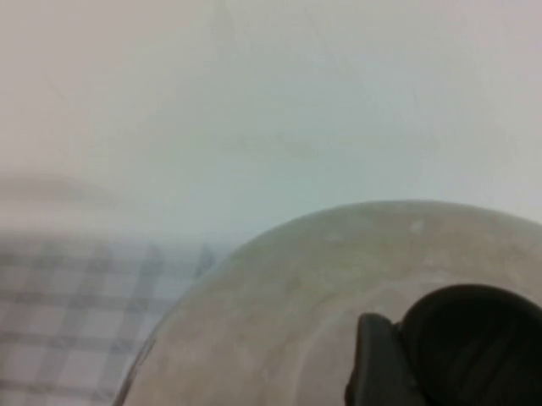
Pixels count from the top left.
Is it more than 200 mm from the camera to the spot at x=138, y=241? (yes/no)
Yes

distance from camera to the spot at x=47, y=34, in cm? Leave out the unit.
37.5

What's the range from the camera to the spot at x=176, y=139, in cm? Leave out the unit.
42.1

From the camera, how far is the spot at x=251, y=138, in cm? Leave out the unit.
41.1

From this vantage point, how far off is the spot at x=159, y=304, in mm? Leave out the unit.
452

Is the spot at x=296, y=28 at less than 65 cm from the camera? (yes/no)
Yes

